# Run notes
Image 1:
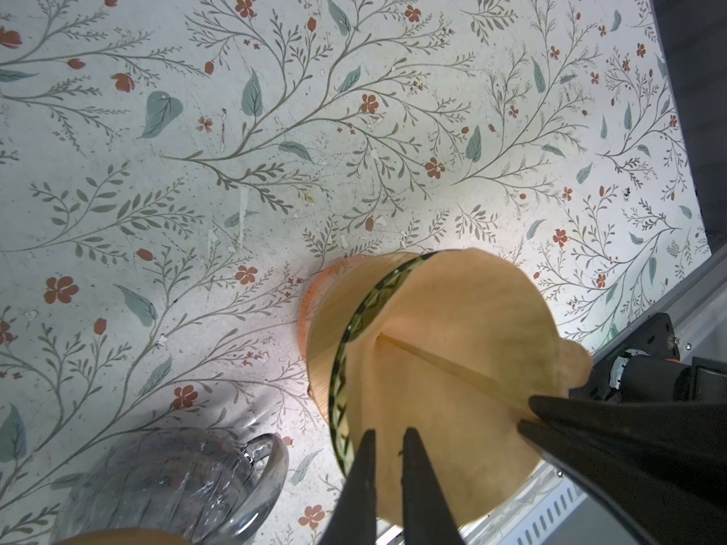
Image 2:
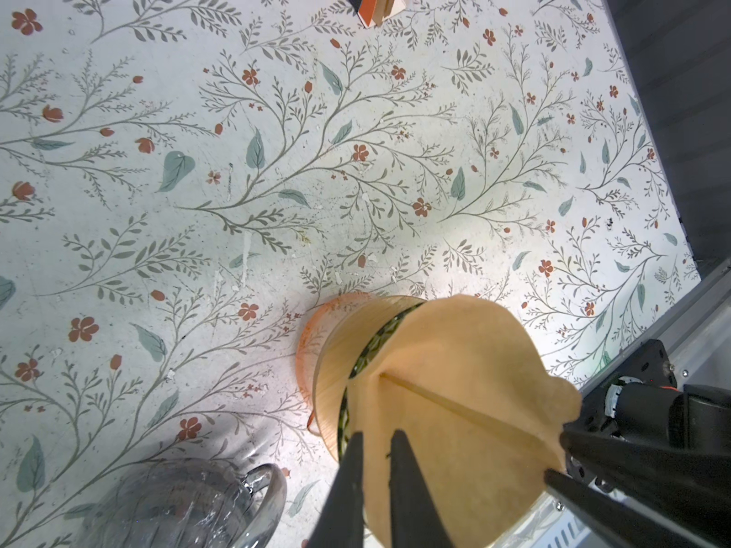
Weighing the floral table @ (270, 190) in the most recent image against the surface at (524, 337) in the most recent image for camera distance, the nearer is the surface at (524, 337) in the most recent image.
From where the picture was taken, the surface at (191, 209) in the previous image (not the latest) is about 22 cm away.
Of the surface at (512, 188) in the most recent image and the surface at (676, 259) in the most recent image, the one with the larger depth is the surface at (676, 259) in the most recent image.
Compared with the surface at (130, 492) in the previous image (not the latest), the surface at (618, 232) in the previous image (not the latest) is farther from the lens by 17 cm.
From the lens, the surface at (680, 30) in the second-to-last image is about 39 cm away.
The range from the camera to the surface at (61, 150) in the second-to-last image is 20 cm.
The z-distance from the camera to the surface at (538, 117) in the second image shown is 35 cm.
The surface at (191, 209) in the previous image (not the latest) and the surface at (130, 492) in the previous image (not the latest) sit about 16 cm from each other.
